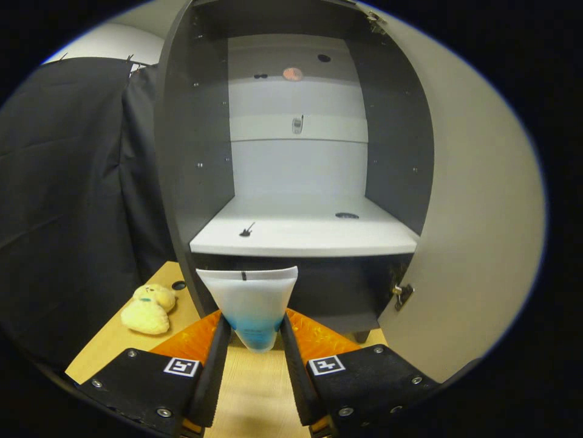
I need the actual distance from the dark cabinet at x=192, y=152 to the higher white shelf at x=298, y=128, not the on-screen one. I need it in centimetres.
28.3
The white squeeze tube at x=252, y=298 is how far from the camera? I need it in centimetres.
9.0
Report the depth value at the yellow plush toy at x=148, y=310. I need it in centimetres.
30.9
